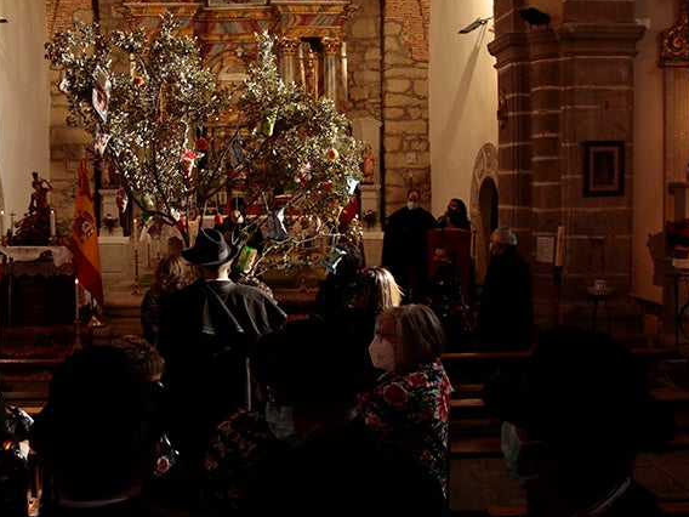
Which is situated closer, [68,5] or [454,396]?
[454,396]

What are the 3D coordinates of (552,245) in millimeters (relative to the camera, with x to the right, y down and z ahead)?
(2165, -140, 9166)

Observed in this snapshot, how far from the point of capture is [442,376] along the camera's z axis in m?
3.07

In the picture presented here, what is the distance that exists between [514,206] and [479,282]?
3846 millimetres

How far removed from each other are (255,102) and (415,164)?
9.68m

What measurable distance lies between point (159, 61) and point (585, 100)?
440 cm

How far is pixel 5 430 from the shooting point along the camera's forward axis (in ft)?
9.35

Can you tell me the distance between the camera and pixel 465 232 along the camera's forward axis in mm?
11168

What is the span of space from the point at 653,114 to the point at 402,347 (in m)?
7.46

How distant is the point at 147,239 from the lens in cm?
1431

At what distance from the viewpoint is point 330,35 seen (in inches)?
697

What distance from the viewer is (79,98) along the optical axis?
7702mm

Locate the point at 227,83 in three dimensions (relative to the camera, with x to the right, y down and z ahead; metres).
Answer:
(-2.45, -3.67, 17.60)

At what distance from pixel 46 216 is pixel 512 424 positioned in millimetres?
10318

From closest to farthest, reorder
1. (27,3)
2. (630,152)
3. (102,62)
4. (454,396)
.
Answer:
(454,396), (102,62), (630,152), (27,3)

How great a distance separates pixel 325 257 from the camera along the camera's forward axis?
8443 millimetres

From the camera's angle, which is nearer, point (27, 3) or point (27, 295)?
point (27, 295)

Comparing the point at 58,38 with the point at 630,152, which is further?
the point at 630,152

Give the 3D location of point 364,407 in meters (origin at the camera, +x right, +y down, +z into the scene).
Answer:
(0.07, 0.51, 2.99)

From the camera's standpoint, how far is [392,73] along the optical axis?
1773cm

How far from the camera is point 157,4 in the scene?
17.1 meters

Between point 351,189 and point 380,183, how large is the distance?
917 cm

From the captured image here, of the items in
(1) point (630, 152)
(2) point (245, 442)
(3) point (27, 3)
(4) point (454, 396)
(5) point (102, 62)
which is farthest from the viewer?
(3) point (27, 3)
